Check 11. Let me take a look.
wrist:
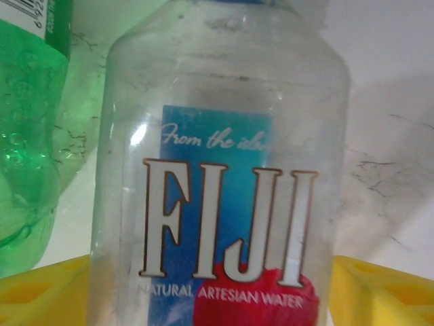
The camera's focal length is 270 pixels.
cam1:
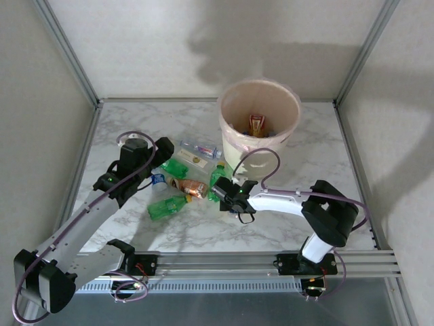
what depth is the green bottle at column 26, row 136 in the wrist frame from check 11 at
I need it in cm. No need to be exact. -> 7 centimetres
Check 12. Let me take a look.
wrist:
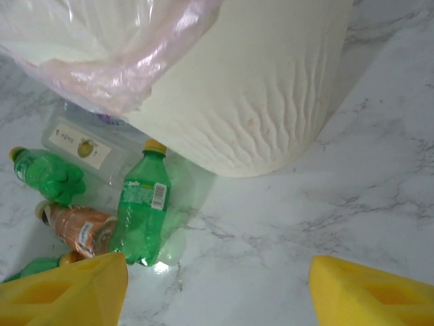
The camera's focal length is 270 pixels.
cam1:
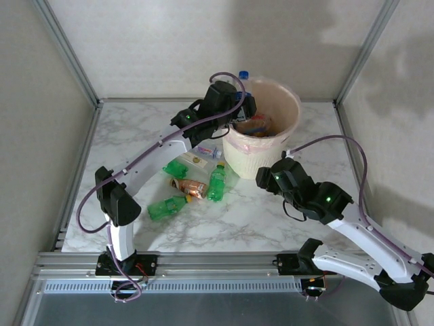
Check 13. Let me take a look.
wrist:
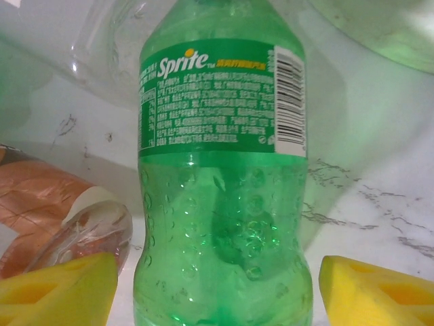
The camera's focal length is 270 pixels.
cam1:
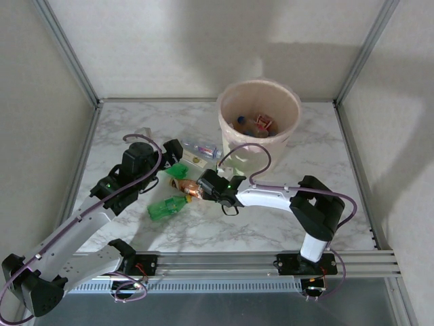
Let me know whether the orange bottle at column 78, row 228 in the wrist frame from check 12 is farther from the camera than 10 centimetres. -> Yes
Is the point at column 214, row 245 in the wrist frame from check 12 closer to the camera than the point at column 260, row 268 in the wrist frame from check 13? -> No
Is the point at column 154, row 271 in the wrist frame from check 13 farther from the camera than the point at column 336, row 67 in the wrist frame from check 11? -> No
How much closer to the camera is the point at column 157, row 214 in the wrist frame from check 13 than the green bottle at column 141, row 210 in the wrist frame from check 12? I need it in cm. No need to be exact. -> 24 centimetres
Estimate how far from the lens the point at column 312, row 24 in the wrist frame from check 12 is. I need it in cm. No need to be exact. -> 14 centimetres
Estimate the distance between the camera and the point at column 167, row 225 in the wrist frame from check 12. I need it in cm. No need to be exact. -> 36 centimetres
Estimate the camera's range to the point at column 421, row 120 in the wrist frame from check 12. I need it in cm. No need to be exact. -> 30 centimetres
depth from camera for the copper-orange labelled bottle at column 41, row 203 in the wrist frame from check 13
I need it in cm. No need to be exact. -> 9 centimetres
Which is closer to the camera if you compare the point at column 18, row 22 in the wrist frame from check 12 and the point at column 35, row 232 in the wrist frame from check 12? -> The point at column 18, row 22 in the wrist frame from check 12
